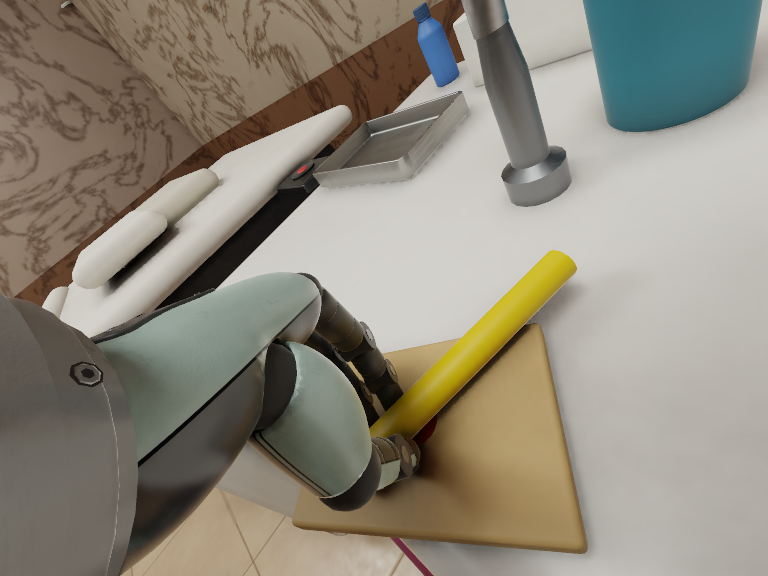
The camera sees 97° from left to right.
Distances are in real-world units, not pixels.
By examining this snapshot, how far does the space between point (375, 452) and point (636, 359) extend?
0.423ft

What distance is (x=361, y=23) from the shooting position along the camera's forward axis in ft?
3.339

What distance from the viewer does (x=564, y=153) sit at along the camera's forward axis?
25.3 centimetres

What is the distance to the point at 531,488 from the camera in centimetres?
13.6

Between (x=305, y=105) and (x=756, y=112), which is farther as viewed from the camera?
(x=305, y=105)

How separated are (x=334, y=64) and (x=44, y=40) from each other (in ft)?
7.218

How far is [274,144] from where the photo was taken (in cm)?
86.5

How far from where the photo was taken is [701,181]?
0.667 feet

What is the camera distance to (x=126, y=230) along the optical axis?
66.3cm

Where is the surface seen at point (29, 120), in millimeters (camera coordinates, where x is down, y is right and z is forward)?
(-1026, -2171, 2098)

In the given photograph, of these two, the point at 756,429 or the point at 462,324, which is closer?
the point at 756,429

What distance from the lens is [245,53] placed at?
1.467 m

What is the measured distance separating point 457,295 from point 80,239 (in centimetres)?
300.1

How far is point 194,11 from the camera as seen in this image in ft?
4.779

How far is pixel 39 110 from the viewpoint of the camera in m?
2.117

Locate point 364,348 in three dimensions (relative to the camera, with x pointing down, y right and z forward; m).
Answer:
(0.030, -0.010, 0.169)

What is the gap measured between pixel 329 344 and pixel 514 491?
0.104m

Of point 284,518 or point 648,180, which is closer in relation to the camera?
point 648,180

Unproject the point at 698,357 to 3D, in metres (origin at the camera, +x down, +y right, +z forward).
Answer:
(0.030, 0.134, 0.146)

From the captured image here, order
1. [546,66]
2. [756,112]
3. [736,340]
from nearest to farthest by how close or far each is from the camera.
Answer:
[736,340] → [756,112] → [546,66]

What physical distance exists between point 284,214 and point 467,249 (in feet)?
1.915

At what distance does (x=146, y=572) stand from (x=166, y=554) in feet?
0.329

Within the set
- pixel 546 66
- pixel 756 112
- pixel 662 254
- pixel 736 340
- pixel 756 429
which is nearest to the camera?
pixel 756 429
